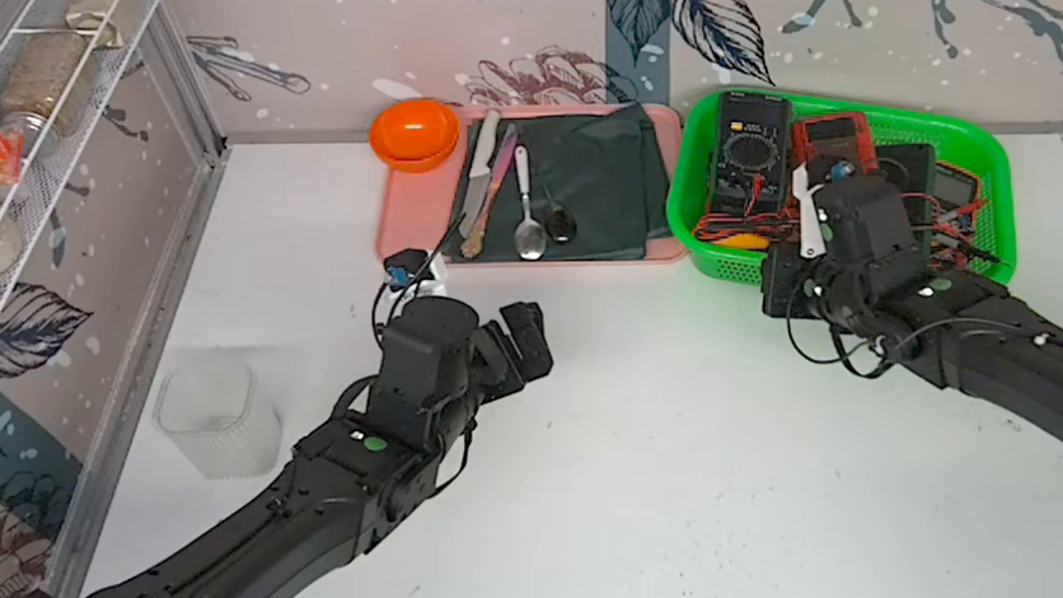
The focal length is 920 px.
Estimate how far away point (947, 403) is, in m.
0.98
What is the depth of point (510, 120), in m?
1.23
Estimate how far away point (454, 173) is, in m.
1.19
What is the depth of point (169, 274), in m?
1.16
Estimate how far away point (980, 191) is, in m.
1.07
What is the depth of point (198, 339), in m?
1.04
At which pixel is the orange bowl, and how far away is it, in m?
(408, 136), 1.179 m
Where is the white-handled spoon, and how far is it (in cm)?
(529, 236), 112.2 cm
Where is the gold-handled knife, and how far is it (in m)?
(473, 243), 1.106 m
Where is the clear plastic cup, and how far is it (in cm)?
(214, 406), 90.5 cm
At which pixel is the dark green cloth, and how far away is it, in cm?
(602, 167), 118.3 cm
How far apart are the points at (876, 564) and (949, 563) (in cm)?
7.2
